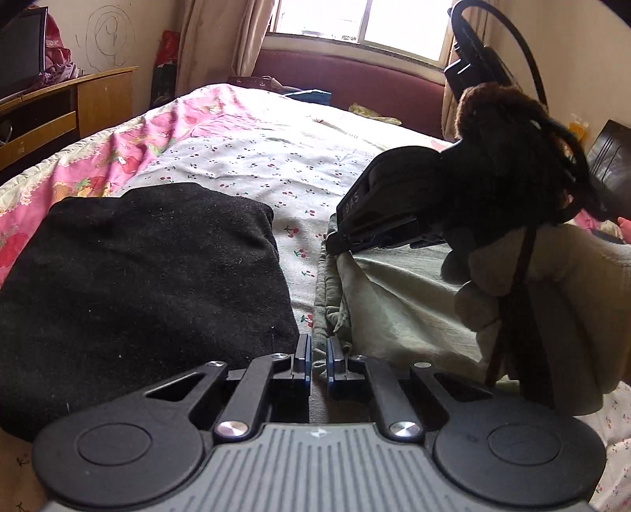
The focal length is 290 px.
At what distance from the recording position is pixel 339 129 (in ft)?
2.330

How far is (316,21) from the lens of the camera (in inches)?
68.24

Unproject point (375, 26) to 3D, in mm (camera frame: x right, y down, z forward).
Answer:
(446, -1929, 1652)

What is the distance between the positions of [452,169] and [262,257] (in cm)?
13.9

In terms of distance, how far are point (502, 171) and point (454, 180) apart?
2.6 cm

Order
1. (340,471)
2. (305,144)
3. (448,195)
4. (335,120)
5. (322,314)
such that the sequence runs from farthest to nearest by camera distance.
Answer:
1. (335,120)
2. (305,144)
3. (322,314)
4. (448,195)
5. (340,471)

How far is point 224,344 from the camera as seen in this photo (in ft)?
0.460

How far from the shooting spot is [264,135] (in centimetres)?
56.0

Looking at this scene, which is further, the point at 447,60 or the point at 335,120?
the point at 447,60

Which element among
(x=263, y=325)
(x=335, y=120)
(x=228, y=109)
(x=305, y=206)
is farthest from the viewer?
(x=335, y=120)

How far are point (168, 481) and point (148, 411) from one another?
2.5 centimetres

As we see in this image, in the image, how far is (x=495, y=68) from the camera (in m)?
0.100

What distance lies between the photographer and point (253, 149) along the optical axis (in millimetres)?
458

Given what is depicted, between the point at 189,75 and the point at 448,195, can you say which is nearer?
the point at 448,195

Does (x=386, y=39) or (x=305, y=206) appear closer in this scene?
(x=305, y=206)

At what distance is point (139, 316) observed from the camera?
13.5cm

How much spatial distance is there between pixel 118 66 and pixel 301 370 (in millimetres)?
2173

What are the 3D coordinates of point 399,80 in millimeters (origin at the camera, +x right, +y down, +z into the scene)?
(579, -1374, 1699)

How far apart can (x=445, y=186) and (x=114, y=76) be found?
134.1 centimetres

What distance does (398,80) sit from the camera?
1.705 metres

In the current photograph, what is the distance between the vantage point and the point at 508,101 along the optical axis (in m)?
0.099

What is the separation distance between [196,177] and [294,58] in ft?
6.280

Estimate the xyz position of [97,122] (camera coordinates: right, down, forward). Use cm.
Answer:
(-87.6, -59.9, 80.0)
